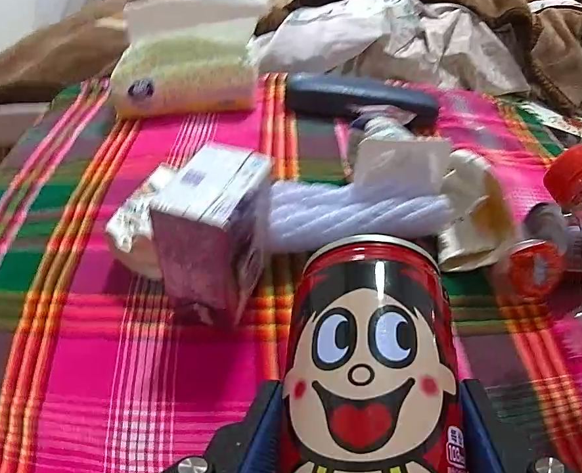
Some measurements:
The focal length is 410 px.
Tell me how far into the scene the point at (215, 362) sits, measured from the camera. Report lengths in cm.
18.5 cm.
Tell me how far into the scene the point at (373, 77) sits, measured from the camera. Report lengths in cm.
65.4 cm.
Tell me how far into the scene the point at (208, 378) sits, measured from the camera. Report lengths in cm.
17.9 cm.
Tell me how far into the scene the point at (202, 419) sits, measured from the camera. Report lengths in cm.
16.3 cm.
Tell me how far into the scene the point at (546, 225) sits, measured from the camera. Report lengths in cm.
20.8 cm.
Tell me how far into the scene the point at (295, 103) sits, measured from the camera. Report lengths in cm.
36.6 cm.
